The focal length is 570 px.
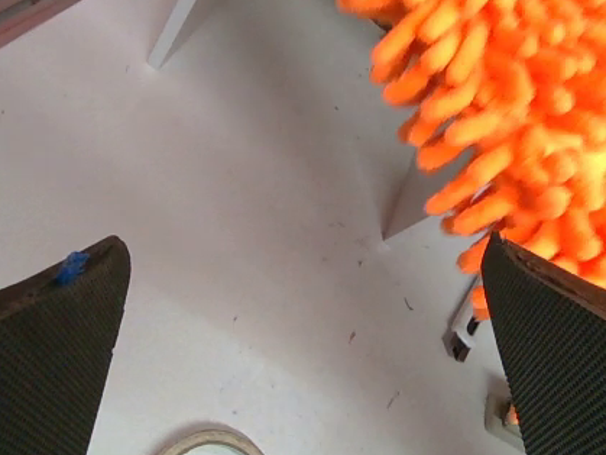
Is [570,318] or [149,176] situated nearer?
[570,318]

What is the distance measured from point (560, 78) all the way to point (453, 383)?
0.350 m

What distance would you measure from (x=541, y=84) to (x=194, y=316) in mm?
273

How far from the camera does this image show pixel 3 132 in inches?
14.10

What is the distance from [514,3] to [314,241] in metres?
0.295

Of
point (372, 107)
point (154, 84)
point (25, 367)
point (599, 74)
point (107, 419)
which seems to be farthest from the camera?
point (372, 107)

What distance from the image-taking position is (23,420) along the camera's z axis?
0.099m

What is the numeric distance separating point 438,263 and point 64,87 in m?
0.341

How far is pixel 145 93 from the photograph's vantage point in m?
0.422

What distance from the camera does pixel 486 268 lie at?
0.481 feet

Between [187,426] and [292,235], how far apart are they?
15.9 cm

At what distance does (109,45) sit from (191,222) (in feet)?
0.493

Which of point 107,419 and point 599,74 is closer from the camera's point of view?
point 599,74

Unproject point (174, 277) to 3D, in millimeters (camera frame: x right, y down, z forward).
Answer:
(-85, 33, 383)

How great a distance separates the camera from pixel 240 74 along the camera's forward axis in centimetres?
47.7

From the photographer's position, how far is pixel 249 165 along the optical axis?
448 mm

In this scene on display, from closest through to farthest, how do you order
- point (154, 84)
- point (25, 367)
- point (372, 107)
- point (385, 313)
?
point (25, 367), point (154, 84), point (385, 313), point (372, 107)

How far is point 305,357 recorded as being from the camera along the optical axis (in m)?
0.413

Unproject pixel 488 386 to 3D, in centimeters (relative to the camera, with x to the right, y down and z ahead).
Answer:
(15.8, 13.4, 49.3)

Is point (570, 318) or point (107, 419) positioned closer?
point (570, 318)

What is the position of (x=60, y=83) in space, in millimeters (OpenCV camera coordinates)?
(-169, -100, 389)

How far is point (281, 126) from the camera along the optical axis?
0.479 meters

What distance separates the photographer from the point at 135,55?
429 mm
